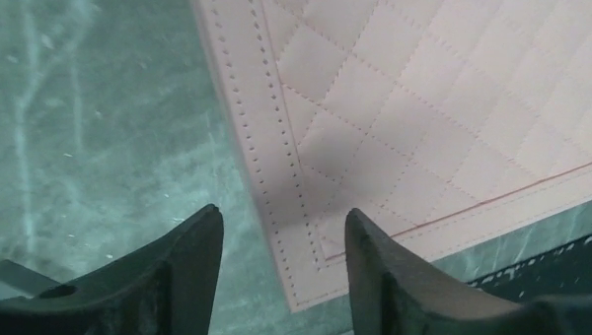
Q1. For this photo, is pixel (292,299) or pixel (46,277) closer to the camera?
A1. pixel (292,299)

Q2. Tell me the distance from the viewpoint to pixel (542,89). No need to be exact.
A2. about 7 inches

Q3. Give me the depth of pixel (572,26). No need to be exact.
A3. about 7 inches

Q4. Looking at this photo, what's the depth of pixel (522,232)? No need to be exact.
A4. about 14 inches

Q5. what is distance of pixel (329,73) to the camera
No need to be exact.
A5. about 6 inches

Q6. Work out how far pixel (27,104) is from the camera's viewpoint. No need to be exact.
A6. about 9 inches

